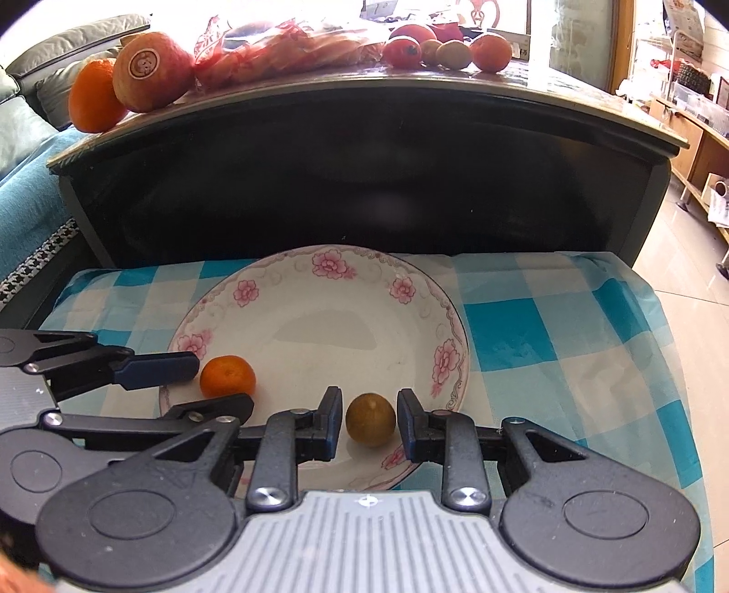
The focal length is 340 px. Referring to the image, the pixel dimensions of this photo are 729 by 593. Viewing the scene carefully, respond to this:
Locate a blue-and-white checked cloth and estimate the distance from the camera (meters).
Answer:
(524, 319), 0.224 meters

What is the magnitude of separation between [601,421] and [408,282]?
0.510 ft

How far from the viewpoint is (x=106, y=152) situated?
23.1cm

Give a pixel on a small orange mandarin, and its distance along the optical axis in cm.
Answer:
(227, 377), 17.8 cm

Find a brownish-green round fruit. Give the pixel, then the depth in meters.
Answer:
[370,418], 0.132 meters

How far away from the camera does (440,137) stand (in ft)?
0.670

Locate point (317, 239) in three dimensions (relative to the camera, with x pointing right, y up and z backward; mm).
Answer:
(-42, 65, -280)

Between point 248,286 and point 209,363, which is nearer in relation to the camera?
point 209,363

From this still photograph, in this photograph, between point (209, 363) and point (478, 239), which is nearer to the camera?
point (209, 363)

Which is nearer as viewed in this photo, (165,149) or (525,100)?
(525,100)

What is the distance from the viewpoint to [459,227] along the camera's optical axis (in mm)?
259

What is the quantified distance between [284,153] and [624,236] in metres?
0.294

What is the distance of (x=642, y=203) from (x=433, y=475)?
10.55 inches

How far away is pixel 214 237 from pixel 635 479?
328mm

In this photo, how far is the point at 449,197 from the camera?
0.240 m

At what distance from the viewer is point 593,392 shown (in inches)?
6.99

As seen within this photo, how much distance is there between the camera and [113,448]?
88 mm

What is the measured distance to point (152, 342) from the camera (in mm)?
241

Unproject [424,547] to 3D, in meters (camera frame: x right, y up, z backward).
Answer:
(0.009, -0.037, -0.044)

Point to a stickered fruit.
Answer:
(151, 71)

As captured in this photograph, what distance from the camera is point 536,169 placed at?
0.209 m
